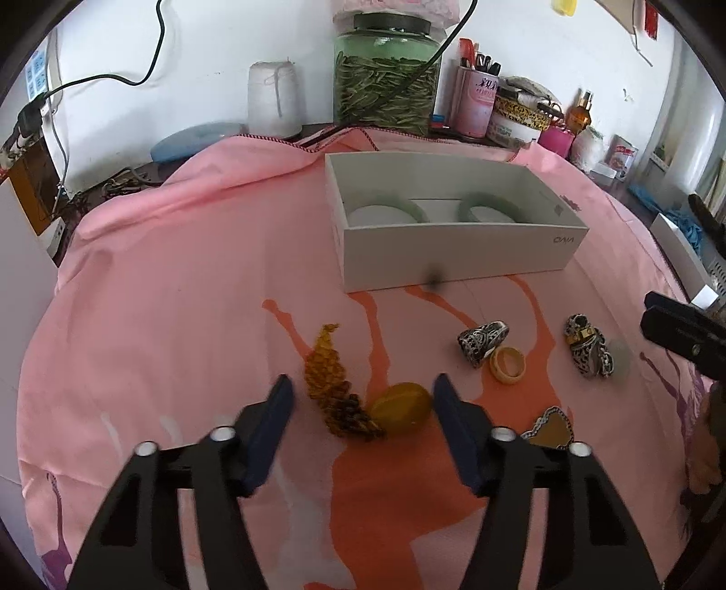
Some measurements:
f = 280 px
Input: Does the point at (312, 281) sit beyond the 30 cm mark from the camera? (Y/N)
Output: N.
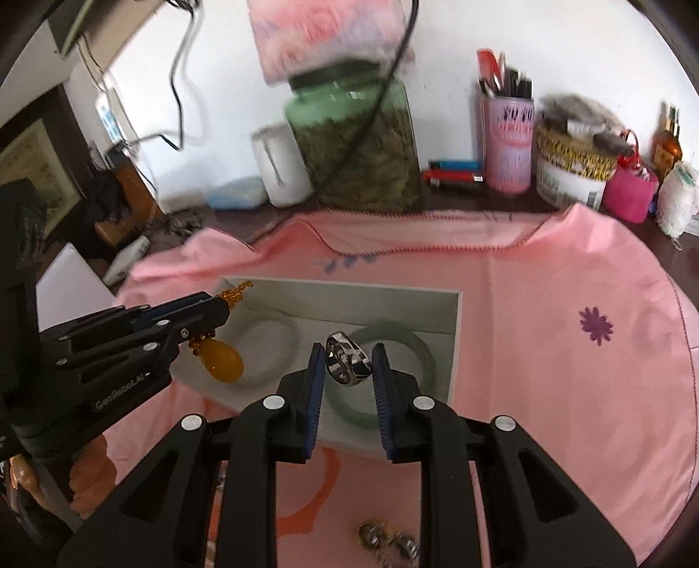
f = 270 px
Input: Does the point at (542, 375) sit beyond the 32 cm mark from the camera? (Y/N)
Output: N.
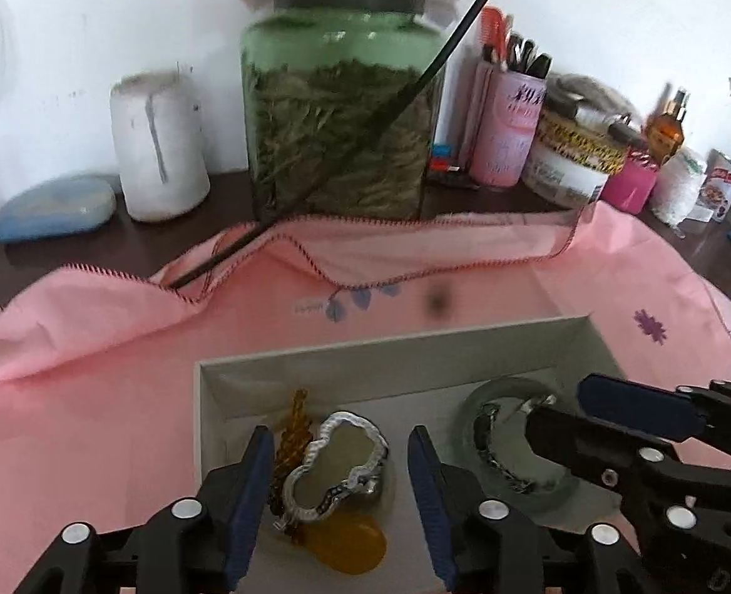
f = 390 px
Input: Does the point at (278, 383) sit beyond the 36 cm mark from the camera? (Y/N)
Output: N.
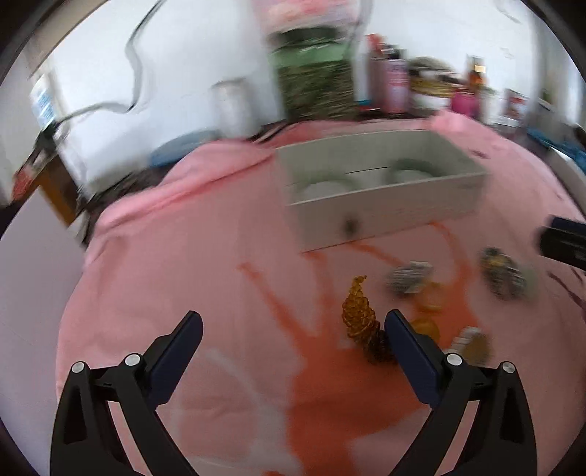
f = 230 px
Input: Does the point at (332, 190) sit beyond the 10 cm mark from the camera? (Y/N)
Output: Y.
